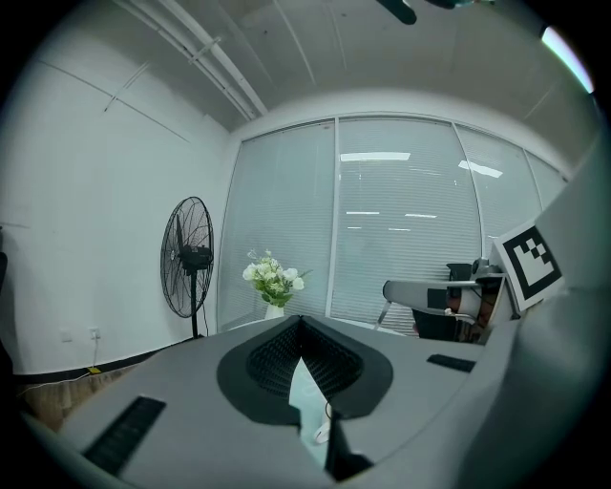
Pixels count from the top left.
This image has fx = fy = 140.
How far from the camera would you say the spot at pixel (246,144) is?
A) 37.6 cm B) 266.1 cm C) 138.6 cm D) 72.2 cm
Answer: C
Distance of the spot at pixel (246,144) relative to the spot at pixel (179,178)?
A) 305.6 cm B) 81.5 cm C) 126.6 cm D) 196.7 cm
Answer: B
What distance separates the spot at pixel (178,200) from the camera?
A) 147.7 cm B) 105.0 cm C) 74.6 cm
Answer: B
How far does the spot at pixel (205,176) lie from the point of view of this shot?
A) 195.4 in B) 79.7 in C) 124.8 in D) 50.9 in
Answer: D
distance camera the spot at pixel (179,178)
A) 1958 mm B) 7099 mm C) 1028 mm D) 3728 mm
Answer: C
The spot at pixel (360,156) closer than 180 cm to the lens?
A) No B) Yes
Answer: B
